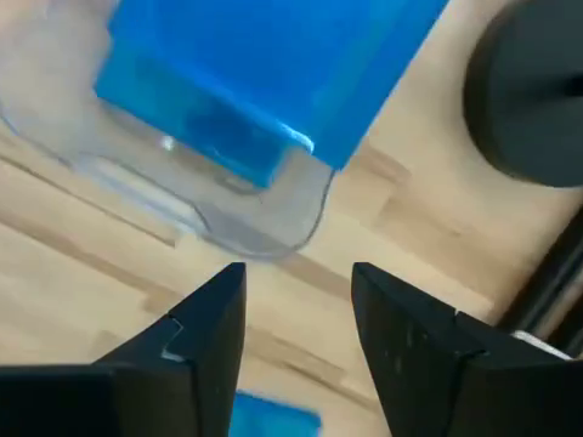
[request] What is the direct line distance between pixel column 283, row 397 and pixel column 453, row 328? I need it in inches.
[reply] 12.1 inches
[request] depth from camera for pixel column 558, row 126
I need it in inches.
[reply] 12.1 inches
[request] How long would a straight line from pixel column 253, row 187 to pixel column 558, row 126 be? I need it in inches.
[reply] 9.3 inches
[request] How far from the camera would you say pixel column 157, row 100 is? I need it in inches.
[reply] 10.5 inches
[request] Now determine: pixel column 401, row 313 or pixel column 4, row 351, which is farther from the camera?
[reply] Pixel column 4, row 351
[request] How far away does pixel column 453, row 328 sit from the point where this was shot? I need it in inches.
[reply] 2.7 inches
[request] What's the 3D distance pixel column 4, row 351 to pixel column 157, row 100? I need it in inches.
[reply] 9.2 inches
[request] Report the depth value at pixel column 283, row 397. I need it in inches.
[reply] 13.4 inches
